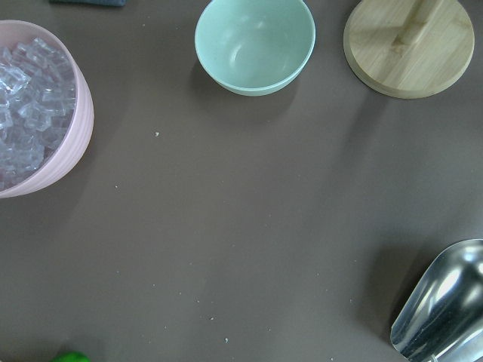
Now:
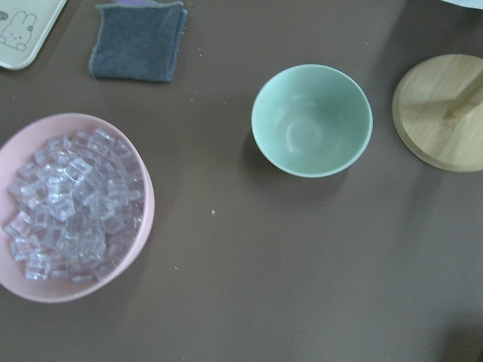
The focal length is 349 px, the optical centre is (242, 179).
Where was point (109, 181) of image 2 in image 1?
[47, 91]
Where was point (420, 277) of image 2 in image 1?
[358, 199]
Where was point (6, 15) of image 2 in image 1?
out of view
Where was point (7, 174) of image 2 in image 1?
out of view
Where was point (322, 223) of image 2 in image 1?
[265, 146]
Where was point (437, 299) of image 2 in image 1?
[373, 221]
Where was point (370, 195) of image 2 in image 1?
[314, 120]
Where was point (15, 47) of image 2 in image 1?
out of view
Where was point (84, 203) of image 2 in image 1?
[21, 113]
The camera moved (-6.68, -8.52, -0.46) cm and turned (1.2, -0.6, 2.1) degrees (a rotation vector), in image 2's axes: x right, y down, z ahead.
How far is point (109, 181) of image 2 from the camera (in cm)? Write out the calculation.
Match in image 1: (47, 91)
Lens distortion: small
Corrected for the turn = (47, 91) rotated by (-1.2, 0.6, -2.1) degrees = (50, 106)
Parallax in y = 106 - 181 = -75 px
Pixels from centre = 106 - 179 = -73 px
Depth = (focal length * move down - pixels from centre * move ahead) / parallax = (349 * (-8.52) - (-73) * (-0.46)) / (-75) = (-2973.48 - 33.58) / (-75) = -3007.06 / (-75) = 40.1 cm
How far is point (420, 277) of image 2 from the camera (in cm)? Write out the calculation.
Match in image 1: (358, 199)
Lens distortion: small
Corrected for the turn = (358, 199) rotated by (-1.2, 0.6, -2.1) degrees = (363, 202)
Parallax in y = 202 - 277 = -75 px
Pixels from centre = 202 - 179 = 23 px
Depth = (focal length * move down - pixels from centre * move ahead) / parallax = (349 * (-8.52) - 23 * (-0.46)) / (-75) = (-2973.48 - (-10.58)) / (-75) = -2962.9 / (-75) = 39.5 cm
